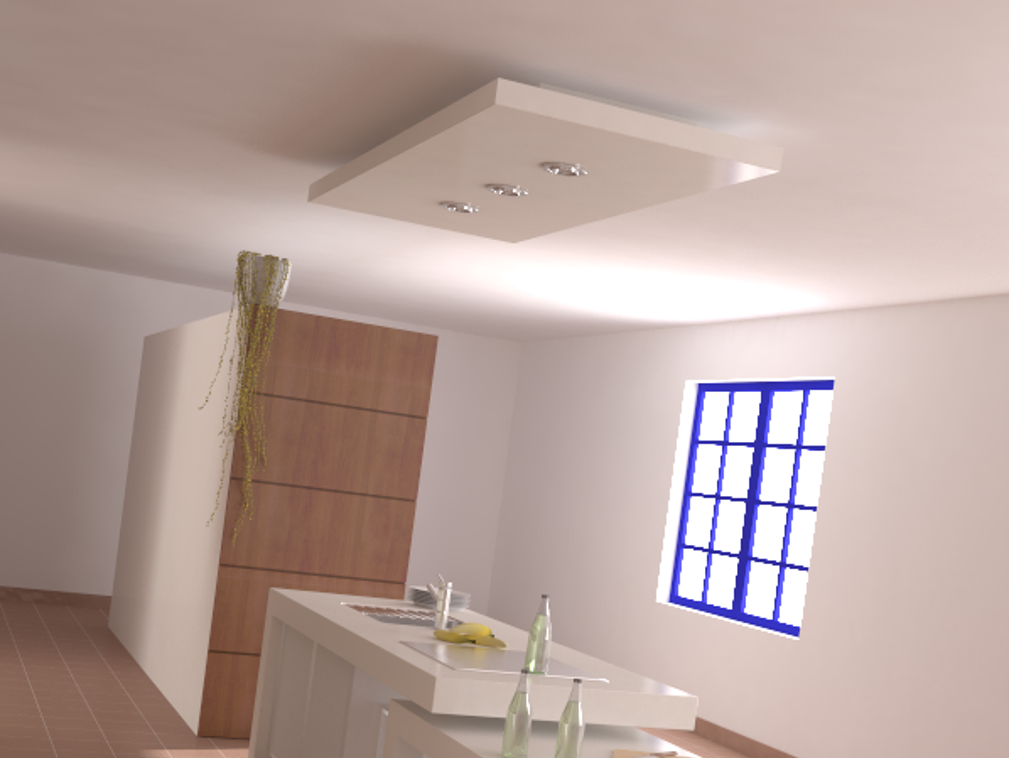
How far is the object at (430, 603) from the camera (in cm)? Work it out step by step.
Edge pixels: (407, 598), (470, 600)
Physical size: about 26.0 cm
Apparent size = sqrt((470 - 407)^2 + (600 - 598)^2) = 63 px
Focal length: about 1500 px
Depth = focal length * physical size / apparent size = 1500 * 26.0 / 63 = 619.0 cm
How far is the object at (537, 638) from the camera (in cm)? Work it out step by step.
Edge pixels: (545, 594), (534, 674)
Physical size: about 24.0 cm
Apparent size = sqrt((545 - 534)^2 + (674 - 594)^2) = 81 px
Depth = focal length * physical size / apparent size = 1500 * 24.0 / 81 = 444.4 cm
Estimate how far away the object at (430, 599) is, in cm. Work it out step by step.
Edge pixels: (407, 593), (469, 604)
Physical size: about 26.1 cm
Apparent size = sqrt((469 - 407)^2 + (604 - 593)^2) = 63 px
Depth = focal length * physical size / apparent size = 1500 * 26.1 / 63 = 621.4 cm
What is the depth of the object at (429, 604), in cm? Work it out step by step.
Edge pixels: (405, 601), (470, 601)
Physical size: about 26.5 cm
Apparent size = 470 - 405 = 65 px
Depth = focal length * physical size / apparent size = 1500 * 26.5 / 65 = 611.5 cm
